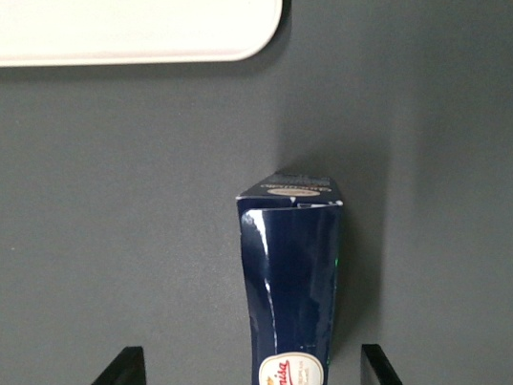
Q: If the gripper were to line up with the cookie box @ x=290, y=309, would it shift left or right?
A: right
